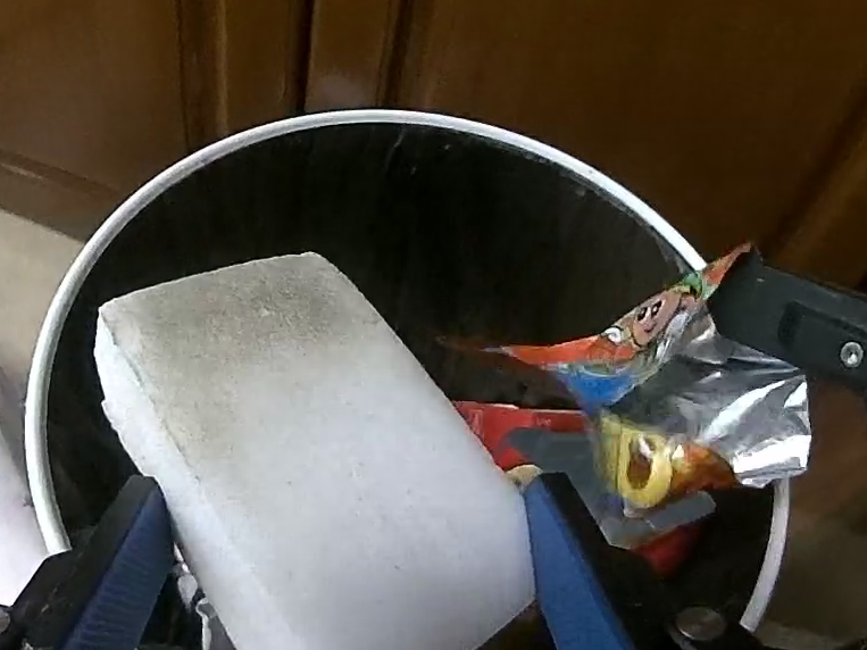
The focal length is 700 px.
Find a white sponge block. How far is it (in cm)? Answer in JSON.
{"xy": [308, 460], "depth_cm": 10.6}
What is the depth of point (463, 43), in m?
0.434
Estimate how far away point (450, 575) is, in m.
0.101
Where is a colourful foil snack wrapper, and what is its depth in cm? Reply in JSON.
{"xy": [672, 358], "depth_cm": 13.8}
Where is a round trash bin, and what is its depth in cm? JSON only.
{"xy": [71, 296], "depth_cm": 17.0}
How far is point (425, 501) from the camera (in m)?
0.107
